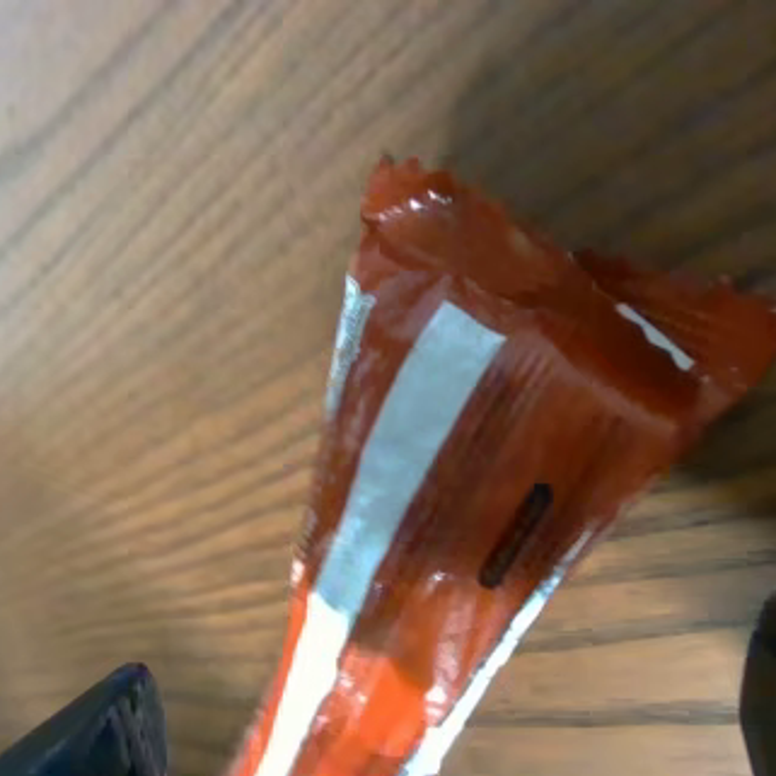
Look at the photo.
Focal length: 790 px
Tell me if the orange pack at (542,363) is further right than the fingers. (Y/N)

Y

